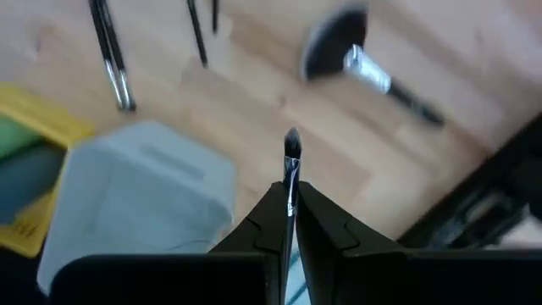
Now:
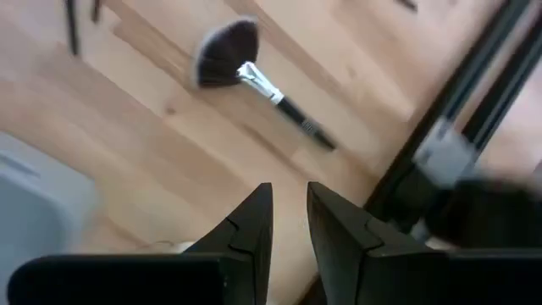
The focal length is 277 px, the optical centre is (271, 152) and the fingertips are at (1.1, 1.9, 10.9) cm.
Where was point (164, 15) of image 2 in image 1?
[273, 14]
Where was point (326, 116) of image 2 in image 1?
[437, 91]
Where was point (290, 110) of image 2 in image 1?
[396, 90]
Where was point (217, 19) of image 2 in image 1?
[322, 13]
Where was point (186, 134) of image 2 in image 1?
[297, 121]
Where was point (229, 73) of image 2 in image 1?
[335, 60]
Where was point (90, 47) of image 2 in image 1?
[214, 56]
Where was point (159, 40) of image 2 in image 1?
[270, 39]
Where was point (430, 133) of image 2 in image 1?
out of view
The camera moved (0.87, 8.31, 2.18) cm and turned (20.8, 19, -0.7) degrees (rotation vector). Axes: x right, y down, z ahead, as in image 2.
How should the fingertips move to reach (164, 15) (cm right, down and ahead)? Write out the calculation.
Same point in image 1: (273, 14)
Lens distortion: small
With the camera's turn undone = (273, 14) rotated by (-20.8, -19, 0.7) degrees = (183, 121)
Parallax in y = 121 − 15 = 106 px
Pixels from centre = 121 − 152 = -31 px
Depth = (focal length × move down − pixels from centre × move ahead) / parallax = (277 × 8.31 − (-31) × 2.18) / 106 = (2301.87 − (-67.58)) / 106 = 2369.45 / 106 = 22.4 cm
Right of the camera = (x − centre x) × depth / focal length = (164 − 271) × 22.4 / 277 = -8.7 cm
Down from the camera = (y − centre y) × depth / focal length = (15 − 152) × 22.4 / 277 = -11.1 cm
From the fingertips = (right, down, depth) − fingertips = (-8.7, -11.1, 22.4) − (1.1, 1.9, 10.9) = (-9.8, -13.0, 11.5) cm
Between the fingers? no
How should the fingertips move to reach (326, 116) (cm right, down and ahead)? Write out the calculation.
Same point in image 1: (437, 91)
Lens distortion: small
With the camera's turn undone = (437, 91) rotated by (-20.8, -19, 0.7) degrees = (328, 196)
Parallax in y = 196 − 116 = 80 px
Pixels from centre = 196 − 152 = 44 px
Depth = (focal length × move down − pixels from centre × move ahead) / parallax = (277 × 8.31 − 44 × 2.18) / 80 = (2301.87 − 95.92) / 80 = 2205.95 / 80 = 27.6 cm
Right of the camera = (x − centre x) × depth / focal length = (326 − 271) × 27.6 / 277 = 5.5 cm
Down from the camera = (y − centre y) × depth / focal length = (116 − 152) × 27.6 / 277 = -3.6 cm
From the fingertips = (right, down, depth) − fingertips = (5.5, -3.6, 27.6) − (1.1, 1.9, 10.9) = (4.4, -5.5, 16.7) cm
Between the fingers? no
